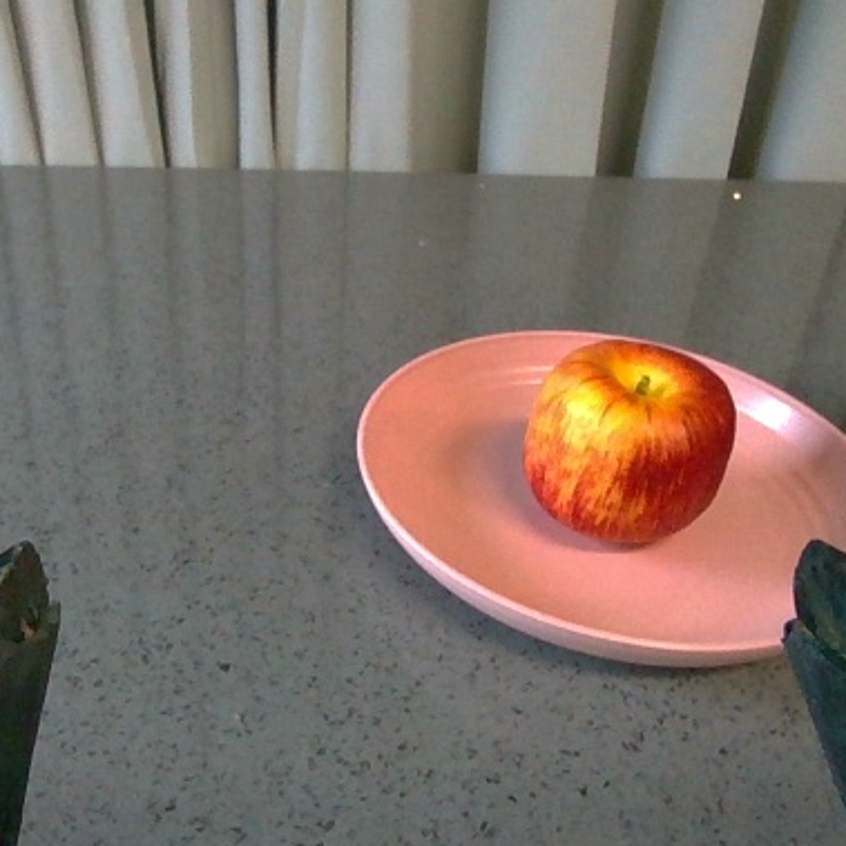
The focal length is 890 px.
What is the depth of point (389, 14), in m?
0.66
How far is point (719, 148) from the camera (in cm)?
72.2
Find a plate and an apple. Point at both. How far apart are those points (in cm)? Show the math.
Plate: pixel (460, 534), depth ≈ 33.1 cm
Apple: pixel (632, 438), depth ≈ 29.1 cm
Gap in the image plane ≈ 6.4 cm
Depth gap = 33.1 - 29.1 = 4.0 cm
Total distance = sqrt(gap in the image plane^2 + depth gap^2) = sqrt(6.4^2 + 4.0^2) = 7.5 cm
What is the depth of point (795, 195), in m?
0.70
